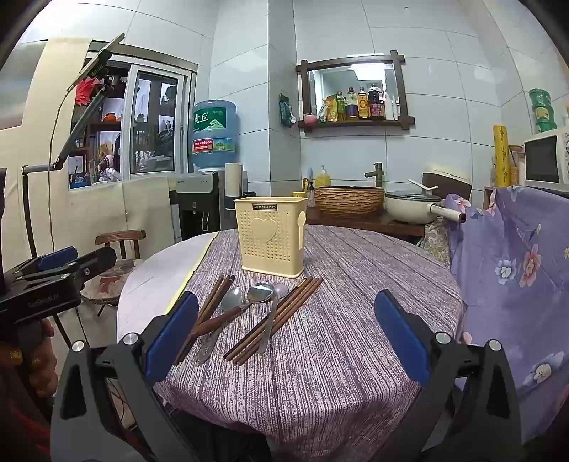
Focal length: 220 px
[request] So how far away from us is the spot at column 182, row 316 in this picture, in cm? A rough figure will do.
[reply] roughly 9 cm
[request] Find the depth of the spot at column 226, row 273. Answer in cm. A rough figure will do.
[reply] roughly 45 cm
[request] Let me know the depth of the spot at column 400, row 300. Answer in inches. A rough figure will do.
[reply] roughly 13 in
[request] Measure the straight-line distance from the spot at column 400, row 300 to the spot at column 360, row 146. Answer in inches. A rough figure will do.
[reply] roughly 47 in
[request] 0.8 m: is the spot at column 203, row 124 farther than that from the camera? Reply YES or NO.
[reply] YES
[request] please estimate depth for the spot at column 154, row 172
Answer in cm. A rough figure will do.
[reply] roughly 108 cm
